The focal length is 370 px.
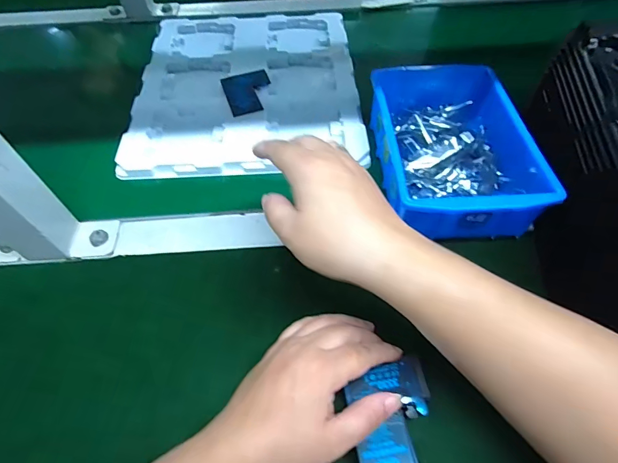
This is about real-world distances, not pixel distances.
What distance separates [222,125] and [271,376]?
307mm

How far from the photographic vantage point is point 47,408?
274mm

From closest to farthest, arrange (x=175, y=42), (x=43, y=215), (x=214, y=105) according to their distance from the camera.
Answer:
(x=43, y=215), (x=214, y=105), (x=175, y=42)

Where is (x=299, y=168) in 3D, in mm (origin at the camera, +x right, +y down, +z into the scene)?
(-6, -39, 230)

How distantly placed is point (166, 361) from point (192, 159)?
8.49 inches

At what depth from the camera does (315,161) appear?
0.759ft

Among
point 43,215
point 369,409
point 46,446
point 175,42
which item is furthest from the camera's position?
point 175,42

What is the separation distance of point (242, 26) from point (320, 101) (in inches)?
8.50

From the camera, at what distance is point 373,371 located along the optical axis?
27.4 centimetres

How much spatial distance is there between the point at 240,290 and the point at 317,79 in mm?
311

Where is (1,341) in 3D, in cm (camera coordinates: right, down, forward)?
(-25.2, 9.1, 30.3)

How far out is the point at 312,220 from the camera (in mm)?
217

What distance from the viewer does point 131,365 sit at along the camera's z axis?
0.295 meters

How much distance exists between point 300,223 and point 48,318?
24.7 centimetres

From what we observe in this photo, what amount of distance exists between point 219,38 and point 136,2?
161 millimetres

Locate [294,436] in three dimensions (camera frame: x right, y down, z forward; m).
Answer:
(-0.009, 0.116, 0.211)

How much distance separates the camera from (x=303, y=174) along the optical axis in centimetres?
22.7

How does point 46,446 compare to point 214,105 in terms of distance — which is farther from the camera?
point 214,105

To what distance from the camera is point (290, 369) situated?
229mm

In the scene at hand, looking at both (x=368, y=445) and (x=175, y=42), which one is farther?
(x=175, y=42)

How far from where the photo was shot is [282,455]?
0.685ft

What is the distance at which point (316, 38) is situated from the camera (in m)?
0.549

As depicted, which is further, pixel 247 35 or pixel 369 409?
pixel 247 35
